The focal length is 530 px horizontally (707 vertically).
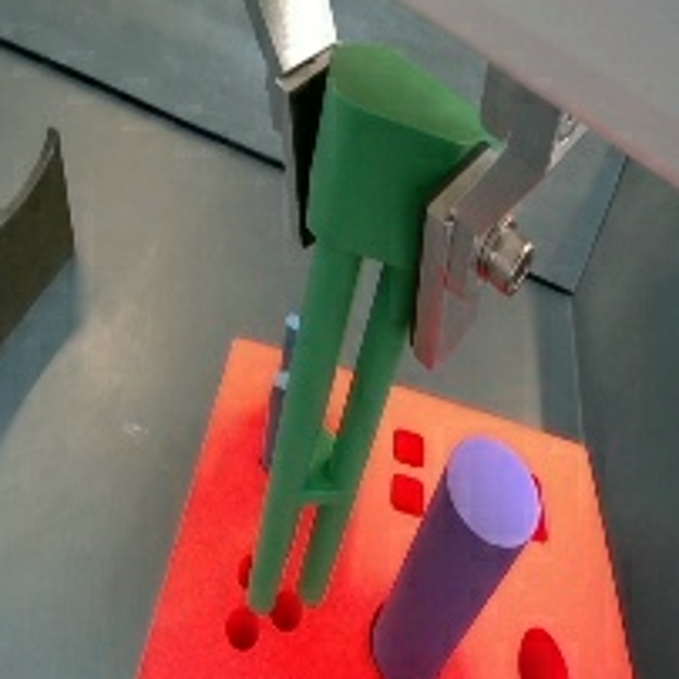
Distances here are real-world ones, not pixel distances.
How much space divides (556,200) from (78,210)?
0.430m

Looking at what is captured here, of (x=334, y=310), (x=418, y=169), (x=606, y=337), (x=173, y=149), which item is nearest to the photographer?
(x=418, y=169)

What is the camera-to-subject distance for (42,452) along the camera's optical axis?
309 millimetres

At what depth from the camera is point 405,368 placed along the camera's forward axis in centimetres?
40.9

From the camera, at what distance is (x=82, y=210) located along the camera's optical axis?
432 millimetres

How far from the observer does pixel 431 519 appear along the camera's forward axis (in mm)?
177

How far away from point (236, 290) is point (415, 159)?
0.316 m

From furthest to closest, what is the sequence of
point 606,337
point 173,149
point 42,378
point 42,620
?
point 173,149 → point 606,337 → point 42,378 → point 42,620

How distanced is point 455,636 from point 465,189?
137 millimetres

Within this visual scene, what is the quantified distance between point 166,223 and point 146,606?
0.251m

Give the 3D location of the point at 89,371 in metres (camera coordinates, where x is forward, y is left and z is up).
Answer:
(0.346, 0.164, -0.016)

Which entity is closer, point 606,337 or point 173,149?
point 606,337

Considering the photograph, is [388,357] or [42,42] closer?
[388,357]

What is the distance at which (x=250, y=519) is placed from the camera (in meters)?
0.257

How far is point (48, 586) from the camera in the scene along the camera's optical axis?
0.268 meters

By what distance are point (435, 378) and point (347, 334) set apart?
0.240 feet

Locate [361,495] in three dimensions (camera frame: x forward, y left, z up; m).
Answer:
(0.277, -0.012, -0.062)

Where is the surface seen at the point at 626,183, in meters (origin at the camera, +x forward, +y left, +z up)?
(0.492, -0.272, 0.111)

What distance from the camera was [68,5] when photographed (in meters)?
0.531

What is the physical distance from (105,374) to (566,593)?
297mm

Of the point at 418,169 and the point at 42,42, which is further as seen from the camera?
the point at 42,42

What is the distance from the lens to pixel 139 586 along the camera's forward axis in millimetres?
277

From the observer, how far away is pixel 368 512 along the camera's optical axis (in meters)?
0.272
